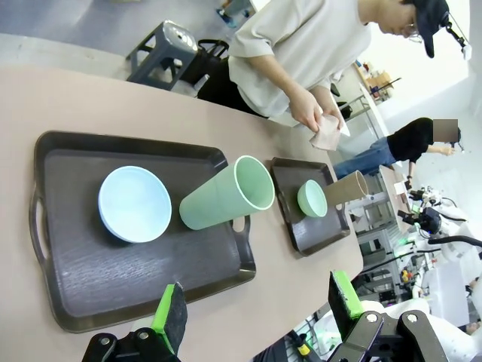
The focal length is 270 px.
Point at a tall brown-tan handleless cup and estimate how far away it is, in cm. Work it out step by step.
Location: (352, 188)
Edges: (340, 180), (350, 200)
Size in pixels = sqrt((350 - 340)**2 + (200 - 180)**2) = 22 px
Physical size ~ 6.9 cm
Distance = focal length * physical size / size in pixels = 270 * 6.9 / 22 = 84.7 cm
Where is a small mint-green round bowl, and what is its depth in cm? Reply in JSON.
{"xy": [312, 200], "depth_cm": 79.3}
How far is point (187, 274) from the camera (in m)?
0.483
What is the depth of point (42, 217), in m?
0.313
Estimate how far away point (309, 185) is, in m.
0.807
